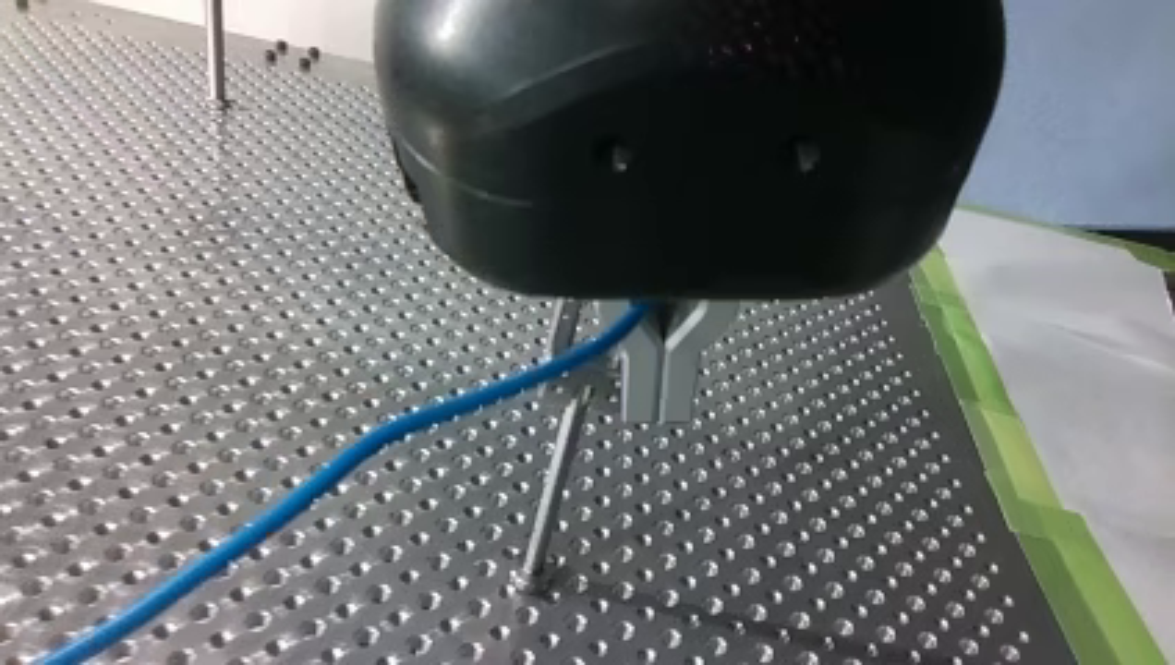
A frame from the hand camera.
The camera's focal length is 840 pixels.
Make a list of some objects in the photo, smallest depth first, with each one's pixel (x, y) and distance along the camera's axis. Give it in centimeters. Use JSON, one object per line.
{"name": "metal rod", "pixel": [575, 414], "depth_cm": 30.0}
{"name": "green tape", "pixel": [1101, 624], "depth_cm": 40.9}
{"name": "metal rod", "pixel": [217, 70], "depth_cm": 63.5}

